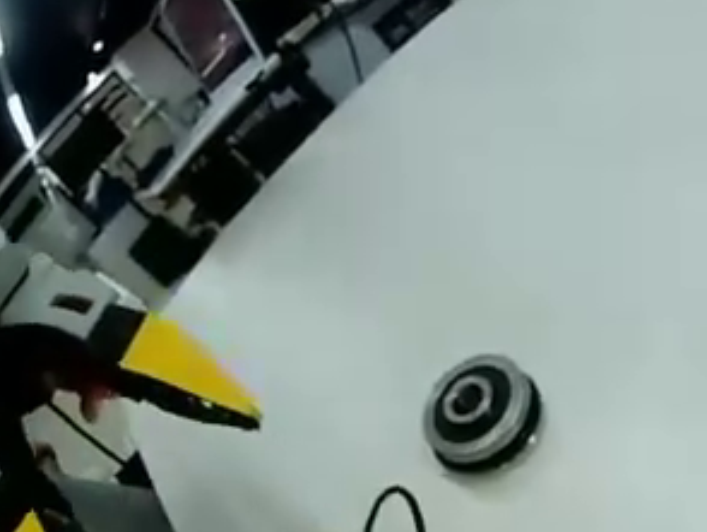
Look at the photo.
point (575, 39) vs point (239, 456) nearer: Point (239, 456)
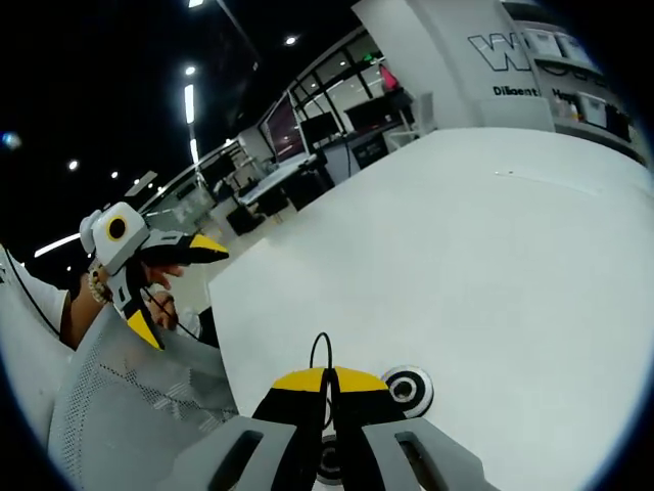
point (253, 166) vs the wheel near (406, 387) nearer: The wheel near (406, 387)
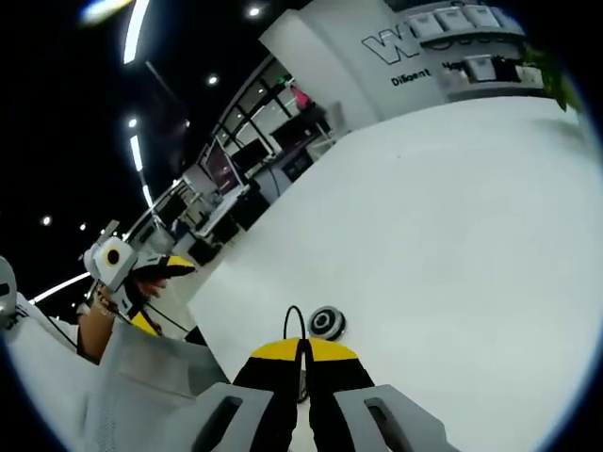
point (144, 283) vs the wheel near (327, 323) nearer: The wheel near (327, 323)
